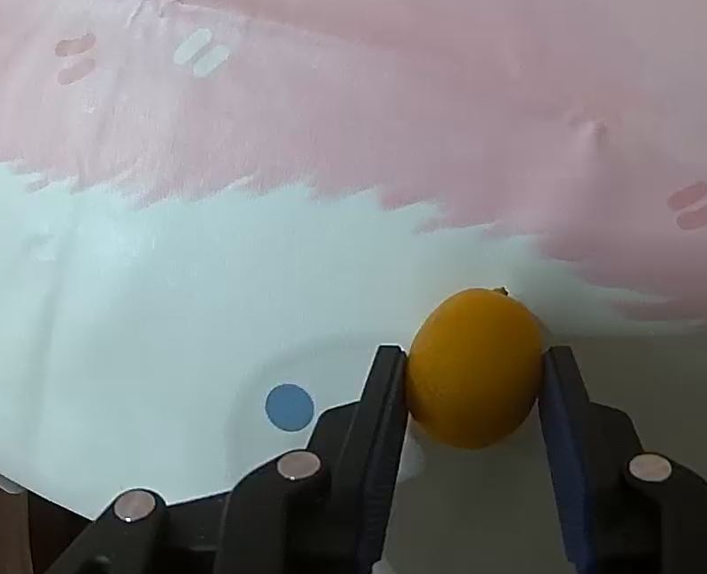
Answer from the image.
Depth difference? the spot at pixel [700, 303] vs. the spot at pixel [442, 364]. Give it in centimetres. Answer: Approx. 2.4 cm.
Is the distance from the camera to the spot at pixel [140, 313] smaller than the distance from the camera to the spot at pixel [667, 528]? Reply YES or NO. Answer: NO.
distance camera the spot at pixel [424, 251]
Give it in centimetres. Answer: Approx. 13.7 cm.
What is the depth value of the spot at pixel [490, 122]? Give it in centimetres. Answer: Approx. 13.5 cm.
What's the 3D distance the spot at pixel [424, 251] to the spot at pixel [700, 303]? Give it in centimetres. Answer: Approx. 8.2 cm.
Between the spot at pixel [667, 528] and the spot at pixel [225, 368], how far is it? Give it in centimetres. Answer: Approx. 10.9 cm.
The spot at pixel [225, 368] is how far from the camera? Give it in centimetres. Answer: Approx. 14.0 cm.
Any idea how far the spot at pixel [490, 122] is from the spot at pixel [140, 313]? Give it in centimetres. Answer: Approx. 10.5 cm.
